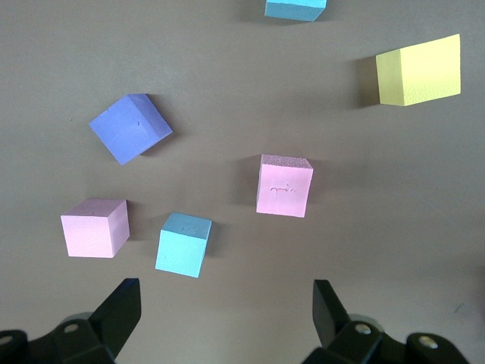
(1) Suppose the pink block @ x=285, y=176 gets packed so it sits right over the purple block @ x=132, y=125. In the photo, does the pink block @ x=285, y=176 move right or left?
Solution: Left.
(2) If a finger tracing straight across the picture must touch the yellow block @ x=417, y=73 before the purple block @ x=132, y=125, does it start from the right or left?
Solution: Right.
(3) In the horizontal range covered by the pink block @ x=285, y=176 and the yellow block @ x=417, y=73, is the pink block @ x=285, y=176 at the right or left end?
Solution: Left.
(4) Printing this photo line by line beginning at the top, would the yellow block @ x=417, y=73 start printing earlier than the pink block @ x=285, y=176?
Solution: Yes.
